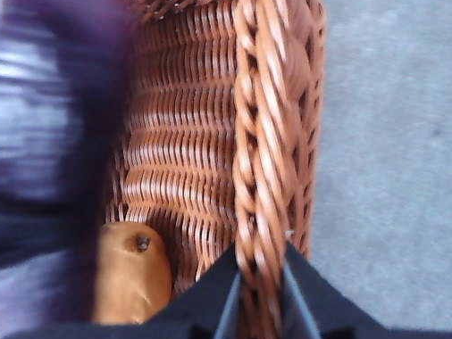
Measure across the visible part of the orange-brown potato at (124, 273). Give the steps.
Actual size ~ 3.6 cm
Edge pixels: (97, 271), (172, 277)
Size in the image = sqrt((172 - 97)**2 + (277 - 271)**2) = 75 px
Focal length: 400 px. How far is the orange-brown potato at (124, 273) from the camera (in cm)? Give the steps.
Distance from the camera = focal length * actual size / size in the image = 400 * 3.6 / 75 = 19.2 cm
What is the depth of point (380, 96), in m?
0.261
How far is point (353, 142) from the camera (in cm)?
26.4
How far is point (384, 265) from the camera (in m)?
0.245
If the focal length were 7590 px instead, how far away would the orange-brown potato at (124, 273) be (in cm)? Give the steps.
Distance from the camera = focal length * actual size / size in the image = 7590 * 3.6 / 75 = 364.3 cm
